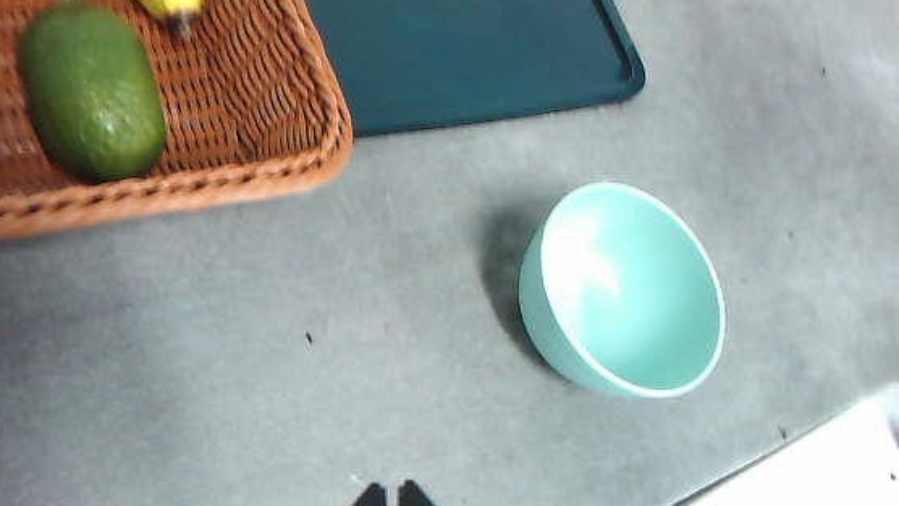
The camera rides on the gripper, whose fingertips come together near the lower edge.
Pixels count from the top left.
Question: the wicker basket at (288, 147) relative to the jaws, all three axes please
Answer: left 5.0 cm, up 3.0 cm and forward 24.6 cm

Question: the dark tray at (455, 28) relative to the jaws, all three axes please
Answer: right 3.8 cm, up 8.6 cm and forward 40.4 cm

Question: the avocado at (92, 88) relative to the jaws, all three axes please
Answer: left 12.0 cm, up 5.8 cm and forward 20.1 cm

